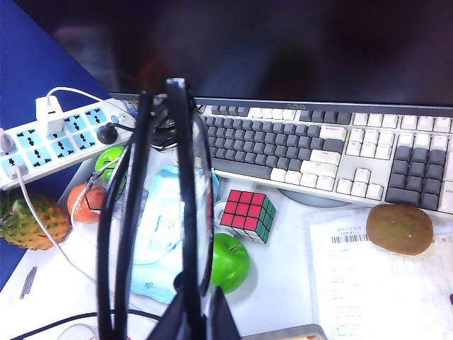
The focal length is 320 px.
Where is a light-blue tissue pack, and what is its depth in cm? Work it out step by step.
Position in the image: (158, 251)
Opposite edges: (153, 298), (168, 166)
Apparent size = √((168 - 153)² + (298 - 166)²) = 133 px
Real size ≈ 22.4 cm
Distance from the camera = focal length · real size / apparent size = 320 · 22.4 / 133 = 53.9 cm
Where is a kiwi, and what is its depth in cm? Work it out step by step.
Position in the image: (400, 228)
Opposite edges: (399, 204), (399, 253)
Apparent size = 253 - 204 = 49 px
Real size ≈ 5.7 cm
Distance from the camera = focal length · real size / apparent size = 320 · 5.7 / 49 = 37.2 cm
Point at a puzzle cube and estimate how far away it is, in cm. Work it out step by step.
Position in the image: (249, 212)
Opposite edges: (225, 207), (272, 221)
Apparent size = √((272 - 225)² + (221 - 207)²) = 49 px
Real size ≈ 7.7 cm
Distance from the camera = focal length · real size / apparent size = 320 · 7.7 / 49 = 50.3 cm
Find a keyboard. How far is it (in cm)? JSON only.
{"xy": [337, 151], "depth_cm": 46.3}
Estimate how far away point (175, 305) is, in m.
0.086
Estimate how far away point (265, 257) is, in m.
0.476
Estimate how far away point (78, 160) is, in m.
0.634
